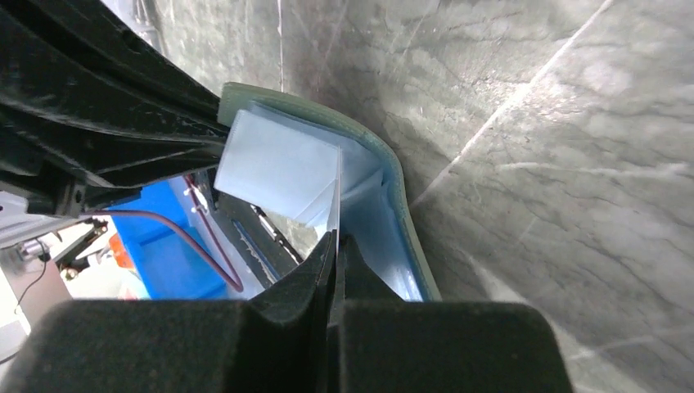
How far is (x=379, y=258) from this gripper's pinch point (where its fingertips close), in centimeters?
1.9

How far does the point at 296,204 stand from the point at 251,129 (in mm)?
42

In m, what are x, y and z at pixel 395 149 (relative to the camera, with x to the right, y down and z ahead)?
(0.018, -0.019, 0.152)

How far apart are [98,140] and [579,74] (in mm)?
170

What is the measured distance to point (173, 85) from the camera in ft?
0.464

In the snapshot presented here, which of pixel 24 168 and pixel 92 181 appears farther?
pixel 92 181

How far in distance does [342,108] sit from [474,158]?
2.91 inches

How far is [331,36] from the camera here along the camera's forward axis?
0.520ft

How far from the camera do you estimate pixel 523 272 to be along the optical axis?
0.124 meters

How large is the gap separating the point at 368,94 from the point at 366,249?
0.220 ft

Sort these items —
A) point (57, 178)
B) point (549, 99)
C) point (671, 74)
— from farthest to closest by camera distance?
point (57, 178), point (549, 99), point (671, 74)

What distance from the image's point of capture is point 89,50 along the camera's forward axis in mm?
116

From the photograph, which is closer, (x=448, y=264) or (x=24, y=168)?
(x=24, y=168)

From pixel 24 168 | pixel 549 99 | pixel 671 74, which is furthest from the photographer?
pixel 24 168

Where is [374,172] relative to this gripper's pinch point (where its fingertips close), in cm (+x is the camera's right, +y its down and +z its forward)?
(1.5, -2.8, 0.2)

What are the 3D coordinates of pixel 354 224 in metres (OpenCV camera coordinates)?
(0.001, 0.013, 0.158)

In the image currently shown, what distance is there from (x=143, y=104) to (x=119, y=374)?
0.418 feet

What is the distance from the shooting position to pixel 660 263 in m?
0.090

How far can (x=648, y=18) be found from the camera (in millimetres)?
75

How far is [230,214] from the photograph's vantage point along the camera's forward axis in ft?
1.347

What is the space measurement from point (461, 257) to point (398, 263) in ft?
0.086

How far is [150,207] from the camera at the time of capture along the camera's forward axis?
648 mm

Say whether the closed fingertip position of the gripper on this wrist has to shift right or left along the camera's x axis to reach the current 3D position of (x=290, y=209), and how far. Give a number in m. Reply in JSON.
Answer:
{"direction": "left", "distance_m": 0.025}

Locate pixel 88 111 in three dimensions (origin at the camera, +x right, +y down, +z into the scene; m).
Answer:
(-0.085, -0.027, 0.113)

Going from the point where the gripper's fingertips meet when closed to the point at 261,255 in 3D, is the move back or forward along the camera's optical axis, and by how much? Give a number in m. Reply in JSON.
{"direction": "forward", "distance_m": 0.223}

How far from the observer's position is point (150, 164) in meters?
0.173
